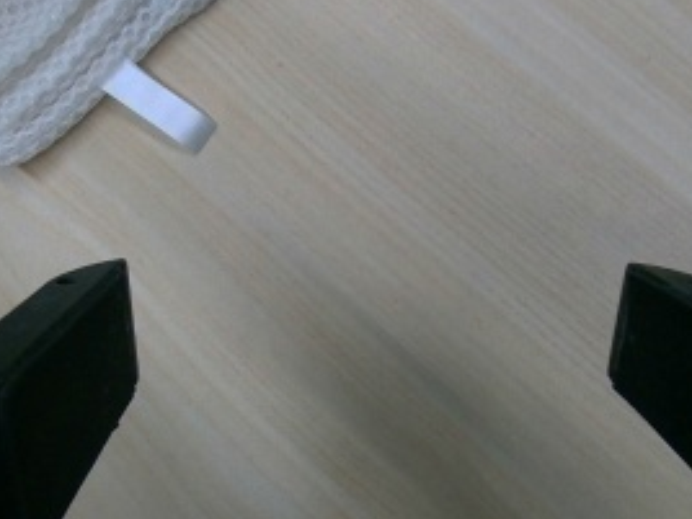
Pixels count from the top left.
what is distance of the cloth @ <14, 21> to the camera 14.8 cm
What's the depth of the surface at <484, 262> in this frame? 14.7 cm
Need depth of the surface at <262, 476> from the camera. 14.6 cm
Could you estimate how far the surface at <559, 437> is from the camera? 14.3 cm
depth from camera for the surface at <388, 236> 14.9 cm
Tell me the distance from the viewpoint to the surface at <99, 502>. 14.8 cm
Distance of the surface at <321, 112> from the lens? 15.2 cm
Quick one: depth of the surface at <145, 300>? 15.1 cm
